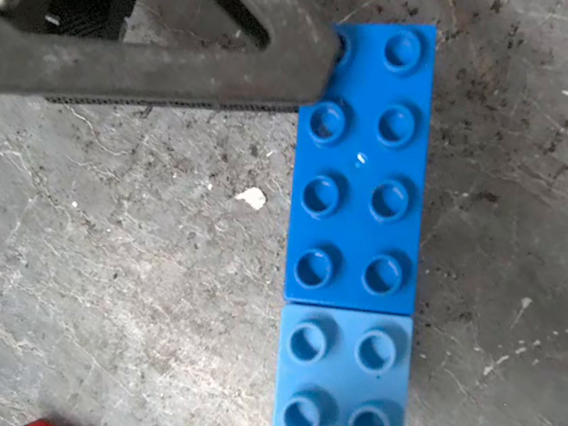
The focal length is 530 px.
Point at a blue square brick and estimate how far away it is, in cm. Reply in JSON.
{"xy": [344, 352], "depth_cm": 12.6}
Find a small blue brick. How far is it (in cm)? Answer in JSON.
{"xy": [366, 130], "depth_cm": 12.9}
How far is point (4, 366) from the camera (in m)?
0.229
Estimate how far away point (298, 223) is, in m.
0.129
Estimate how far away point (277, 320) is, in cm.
20.8
